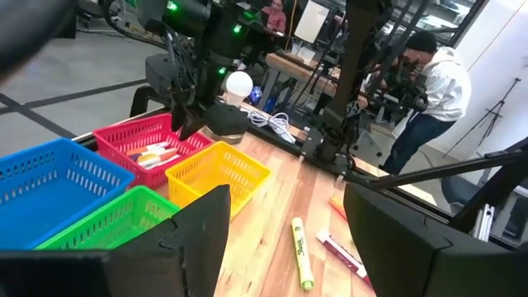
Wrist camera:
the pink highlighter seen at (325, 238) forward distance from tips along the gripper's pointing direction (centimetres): 26.7
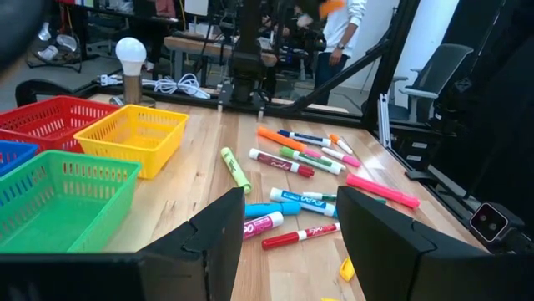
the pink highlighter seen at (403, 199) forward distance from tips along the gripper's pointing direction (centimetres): 29.5
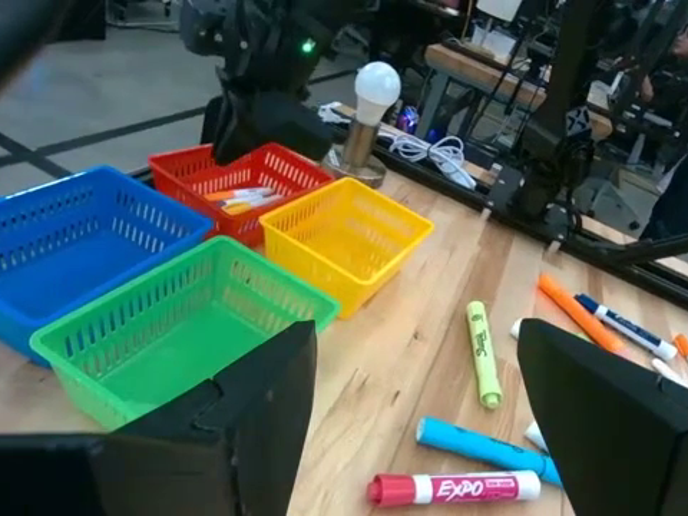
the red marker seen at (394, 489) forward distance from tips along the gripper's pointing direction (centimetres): 12.0
